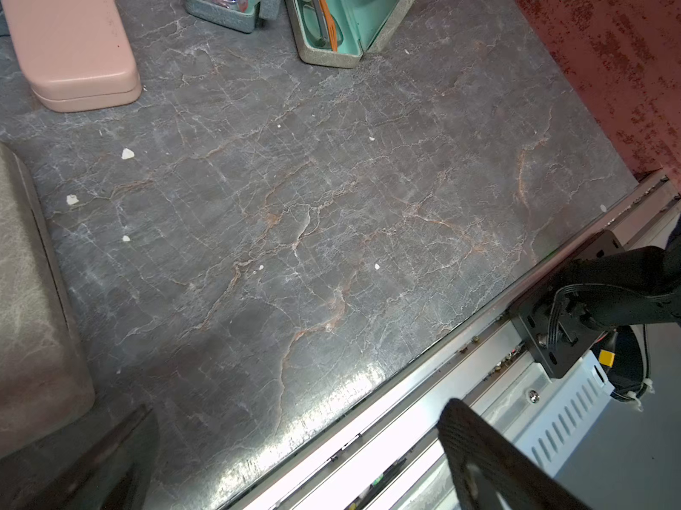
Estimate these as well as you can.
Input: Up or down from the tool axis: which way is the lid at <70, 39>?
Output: up
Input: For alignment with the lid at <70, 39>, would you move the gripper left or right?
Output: left
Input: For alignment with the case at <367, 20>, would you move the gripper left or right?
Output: right
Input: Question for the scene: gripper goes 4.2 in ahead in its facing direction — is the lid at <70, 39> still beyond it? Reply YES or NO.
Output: YES
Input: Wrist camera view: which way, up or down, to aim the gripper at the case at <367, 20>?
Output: up
